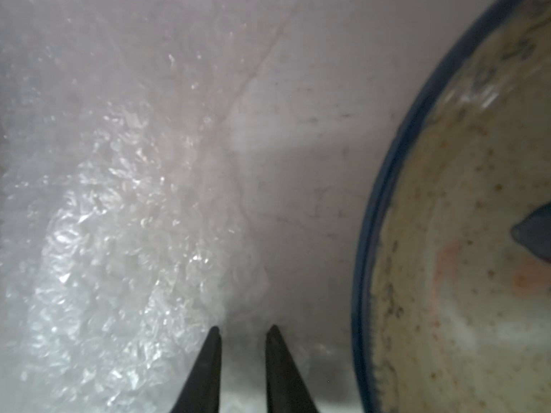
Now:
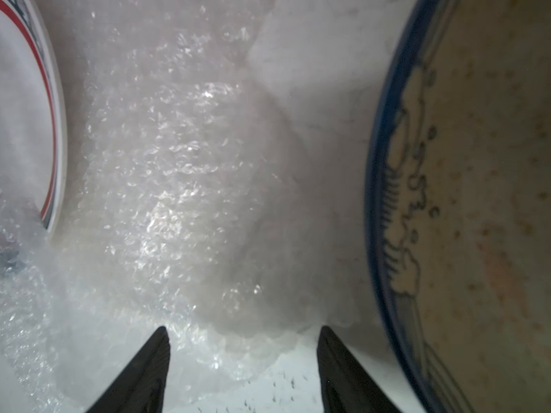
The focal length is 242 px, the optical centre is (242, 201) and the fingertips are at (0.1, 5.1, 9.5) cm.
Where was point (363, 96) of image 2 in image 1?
[326, 194]
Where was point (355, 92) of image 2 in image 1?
[319, 190]
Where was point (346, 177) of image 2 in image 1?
[313, 270]
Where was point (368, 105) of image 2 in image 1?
[332, 202]
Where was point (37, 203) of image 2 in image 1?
out of view
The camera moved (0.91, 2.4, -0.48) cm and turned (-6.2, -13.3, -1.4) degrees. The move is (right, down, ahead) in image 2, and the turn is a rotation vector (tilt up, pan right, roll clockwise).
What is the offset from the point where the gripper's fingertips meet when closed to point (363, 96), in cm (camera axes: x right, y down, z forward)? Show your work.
In image 1: (326, 194)
Lens distortion: small
With the camera's turn undone = (326, 194) rotated by (6.2, 13.3, 1.4) degrees = (398, 168)
Shift in y = 168 - 96 = 72 px
Pixels from centre = 168 - 201 = -33 px
Depth = (focal length * move down - pixels from centre * move ahead) / shift = (242 * 2.4 - (-33) * (-0.48)) / 72 = (580.8 - 15.84) / 72 = 564.96 / 72 = 7.8 cm
Right of the camera ~ 3.9 cm
Down from the camera ~ -3.2 cm
From the fingertips = (right, down, depth) - fingertips = (3.9, -3.2, 7.8) - (0.1, 5.1, 9.5) = (3.8, -8.3, -1.7) cm
Between the fingers? no
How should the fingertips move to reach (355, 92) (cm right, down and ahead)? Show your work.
In image 1: (319, 190)
Lens distortion: small, but non-square pixels can throw off triangulation
Depth ~ 8.6 cm
Right of the camera ~ 4.0 cm
Down from the camera ~ -3.6 cm
From the fingertips = (right, down, depth) - fingertips = (4.0, -3.6, 8.6) - (0.1, 5.1, 9.5) = (3.9, -8.7, -0.9) cm
Between the fingers? no
